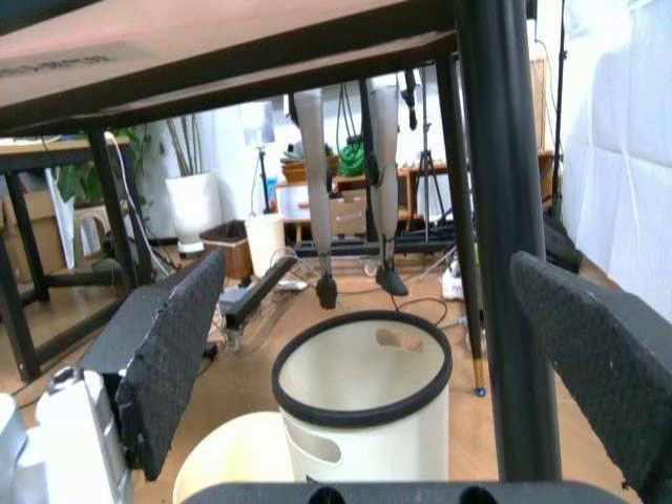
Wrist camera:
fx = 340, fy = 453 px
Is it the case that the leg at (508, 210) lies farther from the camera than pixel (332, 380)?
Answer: No.
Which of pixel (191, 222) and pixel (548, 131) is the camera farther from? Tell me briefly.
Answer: Pixel (191, 222) is the more distant one.
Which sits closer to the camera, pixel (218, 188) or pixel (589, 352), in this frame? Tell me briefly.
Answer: Pixel (589, 352) is closer.
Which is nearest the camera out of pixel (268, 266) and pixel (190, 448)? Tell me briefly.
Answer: It's pixel (190, 448).
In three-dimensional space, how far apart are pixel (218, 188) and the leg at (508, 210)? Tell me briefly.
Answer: Around 2.86 m.
